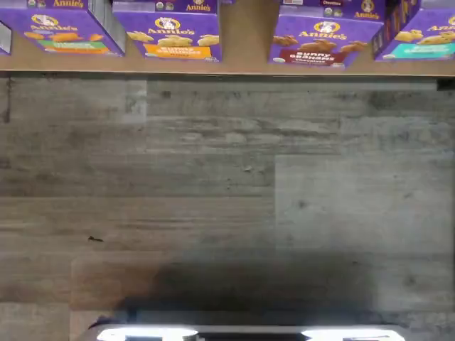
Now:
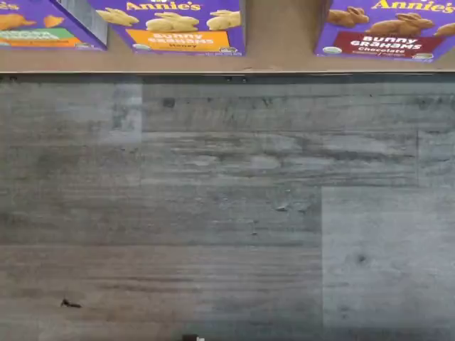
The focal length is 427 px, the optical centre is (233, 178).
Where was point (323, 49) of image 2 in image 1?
[273, 59]
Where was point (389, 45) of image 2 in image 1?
[314, 58]
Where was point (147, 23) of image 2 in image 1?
[159, 40]
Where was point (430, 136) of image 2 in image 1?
[348, 119]
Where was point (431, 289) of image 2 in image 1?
[349, 224]
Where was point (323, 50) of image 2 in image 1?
[273, 60]
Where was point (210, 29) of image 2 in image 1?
[199, 45]
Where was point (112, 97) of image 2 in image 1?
[125, 90]
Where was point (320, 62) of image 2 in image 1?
[272, 67]
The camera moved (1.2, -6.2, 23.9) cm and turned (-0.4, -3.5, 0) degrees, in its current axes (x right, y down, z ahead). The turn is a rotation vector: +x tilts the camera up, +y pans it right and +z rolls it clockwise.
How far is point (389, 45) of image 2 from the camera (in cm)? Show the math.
Match in image 1: (314, 58)
Lens distortion: small
Without the rotation = (314, 58) rotated by (0.4, 3.5, 0) degrees = (342, 53)
Parallax in x = 342 - 389 = -47 px
Pixels from centre = 342 - 233 = 109 px
Depth = (focal length · move right - pixels from centre · move ahead) / parallax = (427 · 1.2 - 109 · 23.9) / (-47) = (512.4 - 2605.1) / (-47) = -2092.7 / (-47) = 44.5 cm
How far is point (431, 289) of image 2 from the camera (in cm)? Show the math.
Match in image 1: (349, 224)
Lens distortion: small
Without the rotation = (349, 224) rotated by (0.4, 3.5, 0) degrees = (377, 222)
Parallax in y = 222 - 289 = -67 px
Pixels from centre = 222 - 178 = 44 px
Depth = (focal length · move down - pixels from centre · move ahead) / parallax = (427 · (-6.2) - 44 · 23.9) / (-67) = (-2647.4 - 1051.6) / (-67) = -3699 / (-67) = 55.2 cm
